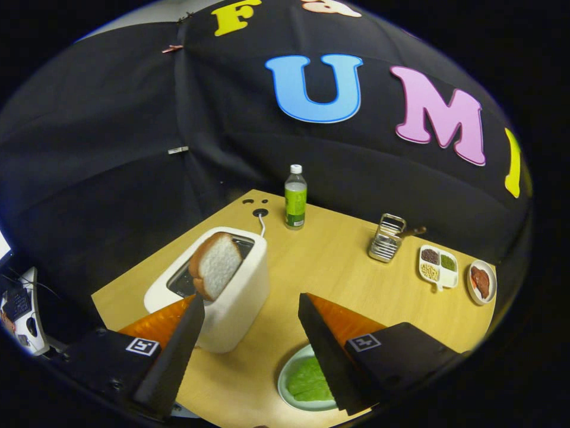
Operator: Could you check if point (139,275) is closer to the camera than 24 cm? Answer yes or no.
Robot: no
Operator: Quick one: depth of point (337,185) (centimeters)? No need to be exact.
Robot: 69 cm
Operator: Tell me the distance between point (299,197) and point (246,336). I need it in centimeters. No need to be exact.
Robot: 42 cm
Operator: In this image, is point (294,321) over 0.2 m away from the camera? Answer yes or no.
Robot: yes
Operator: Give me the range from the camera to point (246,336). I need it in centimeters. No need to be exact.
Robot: 29 cm
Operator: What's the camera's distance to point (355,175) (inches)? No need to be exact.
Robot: 25 in
